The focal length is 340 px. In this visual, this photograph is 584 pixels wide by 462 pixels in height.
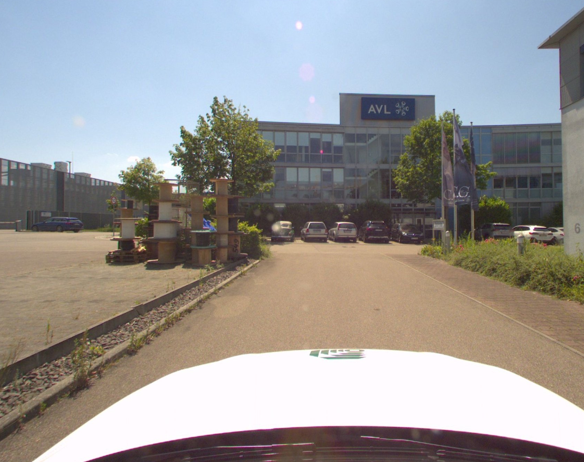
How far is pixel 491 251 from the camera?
10111 millimetres

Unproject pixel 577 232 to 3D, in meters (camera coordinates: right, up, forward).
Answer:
(11.08, -0.05, 11.75)

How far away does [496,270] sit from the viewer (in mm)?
8683

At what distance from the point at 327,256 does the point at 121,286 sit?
345 inches

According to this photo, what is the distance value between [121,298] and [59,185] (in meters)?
61.3

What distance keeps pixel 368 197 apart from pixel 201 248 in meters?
25.9

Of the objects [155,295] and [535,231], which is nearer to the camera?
[155,295]

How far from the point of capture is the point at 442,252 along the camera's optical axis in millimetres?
14916

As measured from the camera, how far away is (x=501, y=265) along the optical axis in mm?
8711

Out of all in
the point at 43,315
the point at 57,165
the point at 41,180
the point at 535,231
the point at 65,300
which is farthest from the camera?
the point at 57,165

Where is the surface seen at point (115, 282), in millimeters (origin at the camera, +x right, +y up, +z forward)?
(-3969, -1152, 8320)

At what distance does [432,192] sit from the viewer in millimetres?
24387

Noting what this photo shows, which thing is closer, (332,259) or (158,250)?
(158,250)

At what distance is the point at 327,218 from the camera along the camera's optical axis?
98.8 feet

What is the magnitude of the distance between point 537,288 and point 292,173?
28740 mm

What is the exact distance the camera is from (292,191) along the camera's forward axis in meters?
34.2

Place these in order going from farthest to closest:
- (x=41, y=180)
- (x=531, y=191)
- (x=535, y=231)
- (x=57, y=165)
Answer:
1. (x=57, y=165)
2. (x=41, y=180)
3. (x=531, y=191)
4. (x=535, y=231)

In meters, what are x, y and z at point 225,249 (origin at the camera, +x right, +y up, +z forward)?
(-2.20, -0.62, 11.95)

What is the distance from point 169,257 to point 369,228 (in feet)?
51.7

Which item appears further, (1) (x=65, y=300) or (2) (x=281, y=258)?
(2) (x=281, y=258)

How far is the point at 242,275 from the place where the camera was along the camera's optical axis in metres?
9.90

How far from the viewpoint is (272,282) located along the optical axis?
8.84 meters

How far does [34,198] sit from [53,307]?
188 ft
